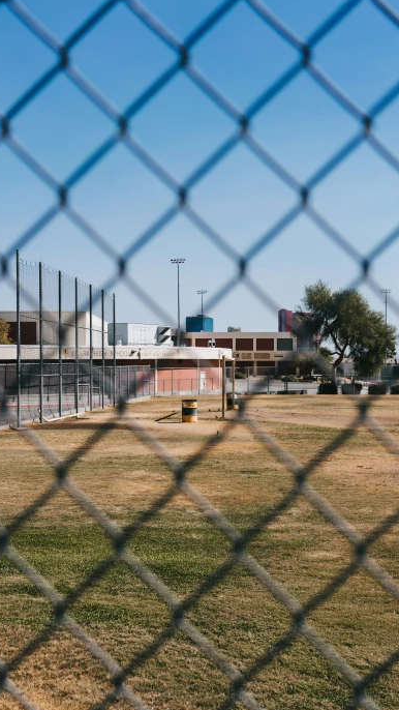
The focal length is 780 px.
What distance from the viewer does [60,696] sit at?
439cm

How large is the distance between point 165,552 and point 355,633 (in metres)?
2.54

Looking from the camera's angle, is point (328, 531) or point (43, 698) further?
point (328, 531)

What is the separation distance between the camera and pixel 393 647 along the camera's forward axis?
5112mm

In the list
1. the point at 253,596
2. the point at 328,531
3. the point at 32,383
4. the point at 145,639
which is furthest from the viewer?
the point at 32,383

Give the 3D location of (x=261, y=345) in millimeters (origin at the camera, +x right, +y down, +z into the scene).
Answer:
(230, -36, 2945)

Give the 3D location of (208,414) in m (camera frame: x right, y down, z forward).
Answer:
(0.30, 2.07, 27.21)

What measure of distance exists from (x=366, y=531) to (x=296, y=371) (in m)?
6.81

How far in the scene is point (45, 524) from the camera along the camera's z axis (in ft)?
28.6

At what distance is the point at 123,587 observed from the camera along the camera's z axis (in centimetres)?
640

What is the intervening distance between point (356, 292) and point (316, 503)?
1.56ft

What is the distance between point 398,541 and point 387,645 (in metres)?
2.91

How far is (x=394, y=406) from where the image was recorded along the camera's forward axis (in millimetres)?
31602

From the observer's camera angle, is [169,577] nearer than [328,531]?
Yes

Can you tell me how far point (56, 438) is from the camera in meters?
18.3

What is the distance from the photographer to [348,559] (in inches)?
285

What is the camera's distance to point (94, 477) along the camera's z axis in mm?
12172

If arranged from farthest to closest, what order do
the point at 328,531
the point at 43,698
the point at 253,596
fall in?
the point at 328,531, the point at 253,596, the point at 43,698

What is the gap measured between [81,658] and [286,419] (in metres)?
20.0

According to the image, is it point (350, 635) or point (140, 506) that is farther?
point (140, 506)

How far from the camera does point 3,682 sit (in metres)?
2.21

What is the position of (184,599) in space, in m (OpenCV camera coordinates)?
(-0.12, 1.89, 5.98)

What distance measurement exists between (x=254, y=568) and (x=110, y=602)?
4386 millimetres
